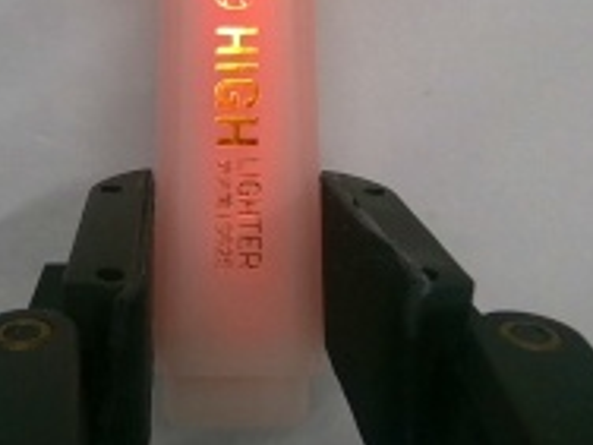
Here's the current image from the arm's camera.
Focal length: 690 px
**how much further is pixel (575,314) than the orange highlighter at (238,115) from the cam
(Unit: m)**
Roughly 0.037 m.

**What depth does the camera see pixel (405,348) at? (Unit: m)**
Roughly 0.079 m.

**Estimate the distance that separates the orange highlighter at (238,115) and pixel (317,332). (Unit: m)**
Roughly 0.032 m.

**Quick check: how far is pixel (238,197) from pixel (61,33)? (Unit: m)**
Roughly 0.052 m.

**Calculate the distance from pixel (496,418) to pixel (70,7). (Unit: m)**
Roughly 0.095 m.

